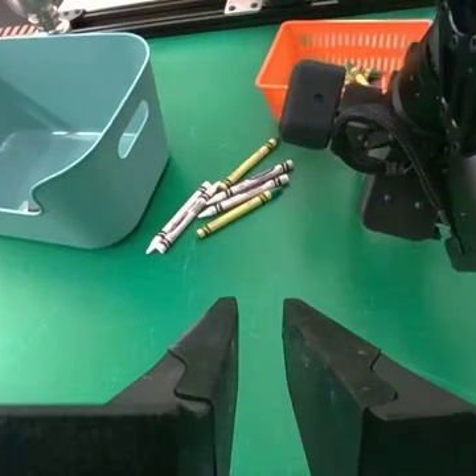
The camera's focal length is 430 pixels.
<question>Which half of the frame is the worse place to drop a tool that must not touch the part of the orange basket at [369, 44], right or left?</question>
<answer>right</answer>
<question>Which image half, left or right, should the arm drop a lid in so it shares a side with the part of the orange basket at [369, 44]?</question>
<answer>right</answer>
